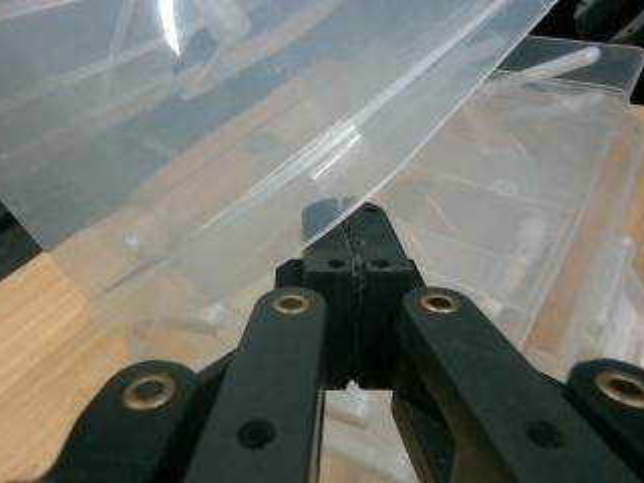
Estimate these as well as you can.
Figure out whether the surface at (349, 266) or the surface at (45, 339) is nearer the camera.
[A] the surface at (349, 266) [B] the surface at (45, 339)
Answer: A
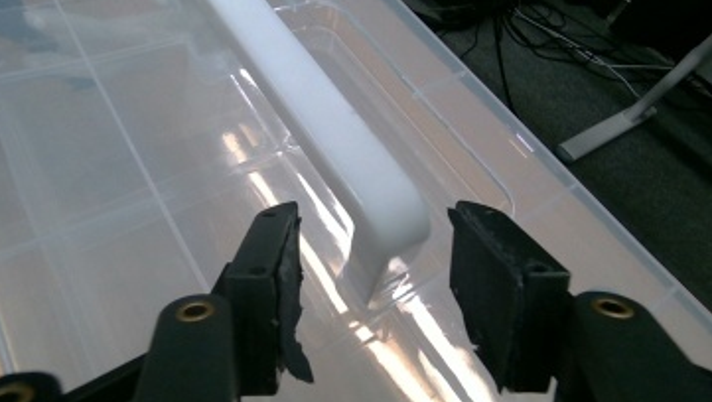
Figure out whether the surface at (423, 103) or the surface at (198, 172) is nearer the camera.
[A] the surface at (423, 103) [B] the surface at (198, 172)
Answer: B
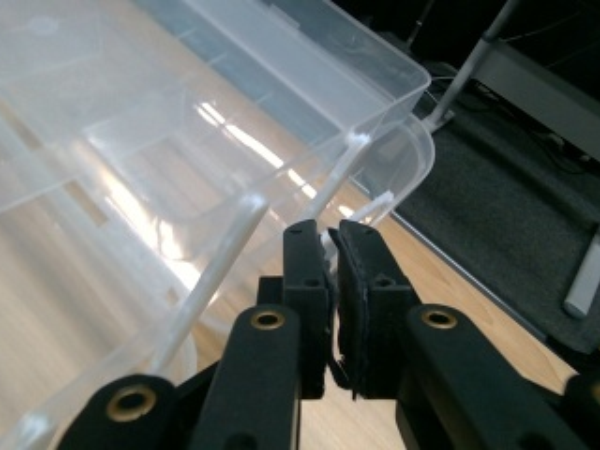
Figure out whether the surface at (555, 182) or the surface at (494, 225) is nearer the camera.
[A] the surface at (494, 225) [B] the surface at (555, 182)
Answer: A
